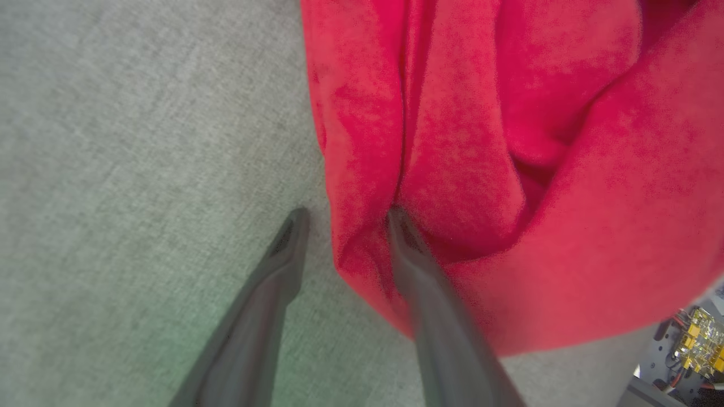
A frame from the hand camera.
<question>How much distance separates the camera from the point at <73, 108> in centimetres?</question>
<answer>8.3 cm</answer>
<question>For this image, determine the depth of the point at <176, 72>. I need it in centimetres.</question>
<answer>8.5 cm</answer>
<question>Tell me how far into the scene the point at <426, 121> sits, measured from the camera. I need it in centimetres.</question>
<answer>9.0 cm</answer>
